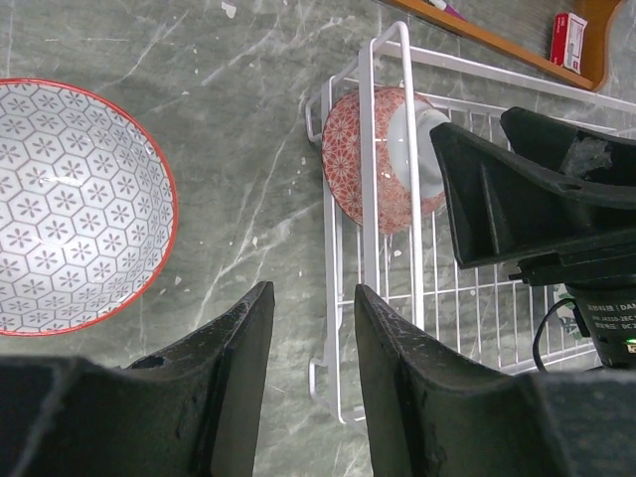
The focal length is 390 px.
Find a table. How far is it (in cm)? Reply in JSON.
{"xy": [248, 149], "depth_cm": 31.8}
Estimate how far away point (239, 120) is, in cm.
31.5
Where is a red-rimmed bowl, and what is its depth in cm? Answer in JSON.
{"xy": [70, 209], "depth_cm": 21.9}
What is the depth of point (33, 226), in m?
0.211
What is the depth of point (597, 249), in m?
0.162
